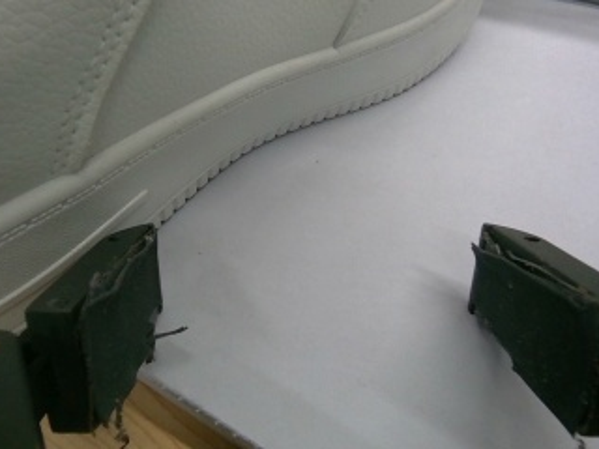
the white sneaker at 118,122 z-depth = 0.085 m.
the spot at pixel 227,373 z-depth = 0.094 m.
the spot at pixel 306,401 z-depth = 0.090 m.
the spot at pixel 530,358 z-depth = 0.074 m.
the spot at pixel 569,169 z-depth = 0.138 m.
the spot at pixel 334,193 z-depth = 0.128 m.
